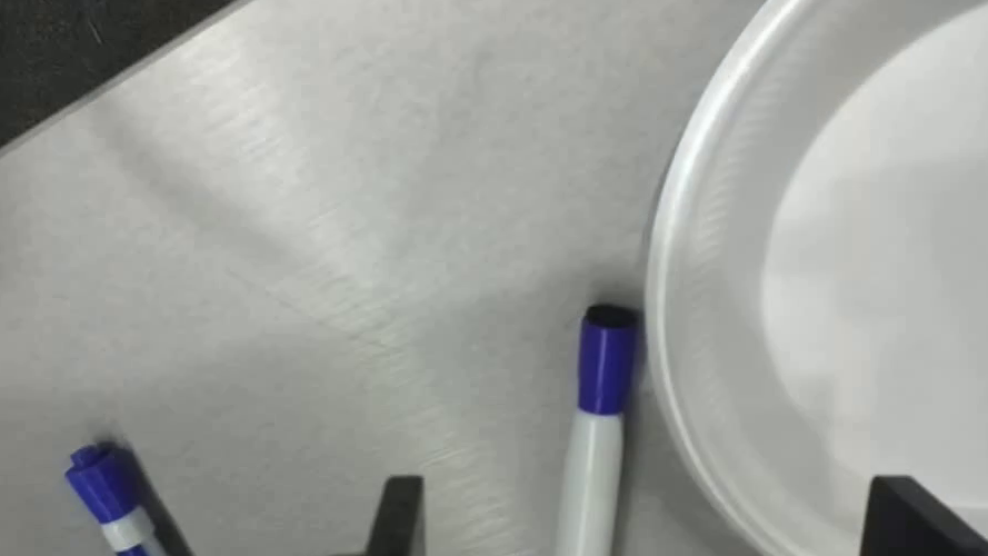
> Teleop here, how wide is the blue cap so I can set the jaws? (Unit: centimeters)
1.7 cm
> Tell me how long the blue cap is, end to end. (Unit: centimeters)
3.4 cm
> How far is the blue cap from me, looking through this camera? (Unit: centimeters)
25.3 cm
